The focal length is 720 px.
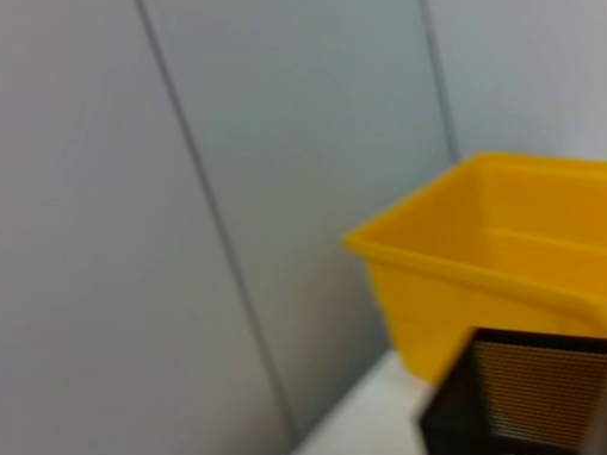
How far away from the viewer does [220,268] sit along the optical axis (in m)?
0.467

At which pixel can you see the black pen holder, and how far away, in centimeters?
(530, 428), 37.4 centimeters

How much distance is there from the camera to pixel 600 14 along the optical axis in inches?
26.72

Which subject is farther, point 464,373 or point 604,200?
point 604,200

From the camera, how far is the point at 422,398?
19.63 inches

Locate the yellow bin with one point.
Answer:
(518, 285)

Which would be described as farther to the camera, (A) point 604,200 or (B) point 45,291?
(A) point 604,200

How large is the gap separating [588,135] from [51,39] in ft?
1.815

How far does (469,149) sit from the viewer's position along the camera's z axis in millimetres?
803

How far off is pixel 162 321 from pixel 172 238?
0.050 m

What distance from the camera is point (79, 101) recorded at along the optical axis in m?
0.380

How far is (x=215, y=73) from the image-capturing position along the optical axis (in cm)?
46.7

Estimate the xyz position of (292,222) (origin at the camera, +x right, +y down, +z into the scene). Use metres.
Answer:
(-0.008, -0.004, 0.532)

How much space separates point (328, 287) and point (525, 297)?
21.2 centimetres

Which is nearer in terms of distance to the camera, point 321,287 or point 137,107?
point 137,107

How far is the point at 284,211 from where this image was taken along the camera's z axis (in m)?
0.524

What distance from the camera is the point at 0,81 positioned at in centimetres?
34.5

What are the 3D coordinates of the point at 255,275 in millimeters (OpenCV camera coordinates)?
(-33, 33, 496)

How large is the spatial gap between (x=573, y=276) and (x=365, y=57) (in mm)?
257
